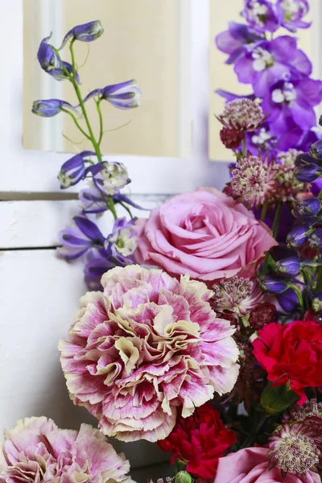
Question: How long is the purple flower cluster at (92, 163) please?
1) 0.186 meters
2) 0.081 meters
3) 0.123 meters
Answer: 3) 0.123 meters

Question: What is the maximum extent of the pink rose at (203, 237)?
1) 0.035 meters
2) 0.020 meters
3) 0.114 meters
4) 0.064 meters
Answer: 4) 0.064 meters

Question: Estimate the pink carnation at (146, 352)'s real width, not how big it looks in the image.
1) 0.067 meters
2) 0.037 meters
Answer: 1) 0.067 meters

